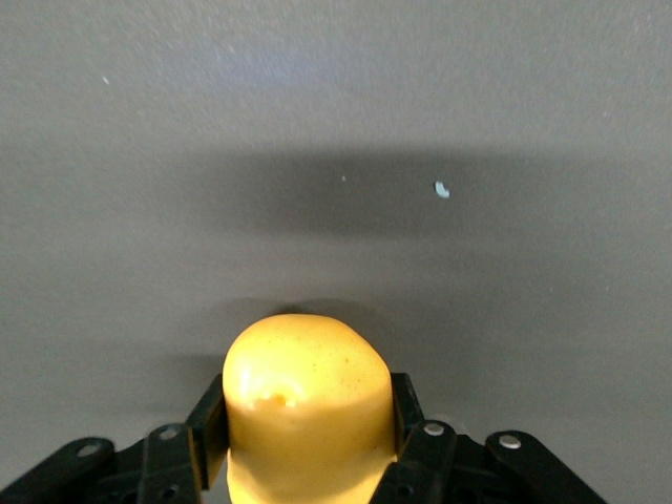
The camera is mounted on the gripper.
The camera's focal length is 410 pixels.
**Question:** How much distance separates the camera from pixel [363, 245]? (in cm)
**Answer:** 15.3 cm

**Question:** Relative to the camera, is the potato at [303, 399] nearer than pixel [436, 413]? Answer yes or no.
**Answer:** yes

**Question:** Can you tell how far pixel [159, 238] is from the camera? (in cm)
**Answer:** 14.8 cm

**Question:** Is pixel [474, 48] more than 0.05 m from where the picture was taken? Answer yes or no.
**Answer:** yes

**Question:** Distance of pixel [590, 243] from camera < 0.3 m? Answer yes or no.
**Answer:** yes

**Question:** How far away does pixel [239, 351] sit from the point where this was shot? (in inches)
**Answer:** 5.3 in

